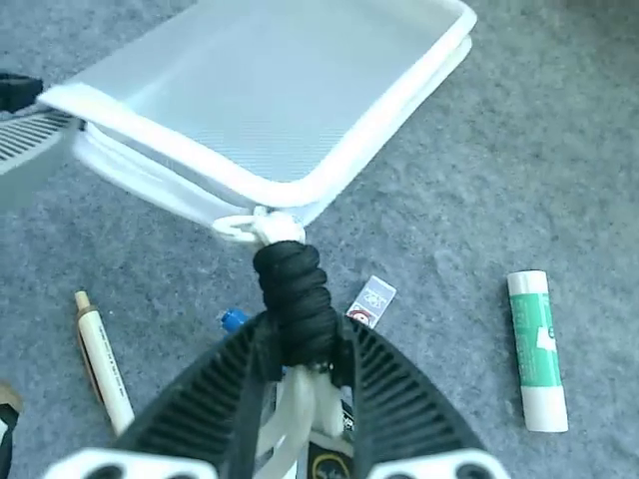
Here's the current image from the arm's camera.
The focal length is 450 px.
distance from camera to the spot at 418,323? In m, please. About 0.249m.
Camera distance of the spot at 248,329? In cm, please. About 11.7cm.
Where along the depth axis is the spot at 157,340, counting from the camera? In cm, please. About 23.9cm.
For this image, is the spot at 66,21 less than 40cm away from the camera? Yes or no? Yes.
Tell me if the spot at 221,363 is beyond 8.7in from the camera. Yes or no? No.
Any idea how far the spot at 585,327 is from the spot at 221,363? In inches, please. About 9.0in.
